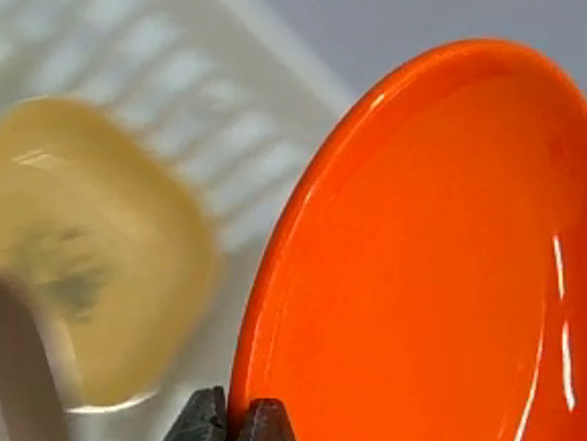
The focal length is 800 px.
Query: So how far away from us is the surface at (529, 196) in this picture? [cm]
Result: 20.2 centimeters.
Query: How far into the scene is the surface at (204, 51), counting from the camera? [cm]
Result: 39.4 centimeters.
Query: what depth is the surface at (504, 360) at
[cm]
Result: 20.3 centimeters.
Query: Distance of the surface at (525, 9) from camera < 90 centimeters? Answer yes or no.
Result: Yes.
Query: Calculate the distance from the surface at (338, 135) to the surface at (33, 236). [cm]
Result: 29.5 centimeters.
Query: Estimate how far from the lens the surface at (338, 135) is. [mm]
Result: 151 millimeters.
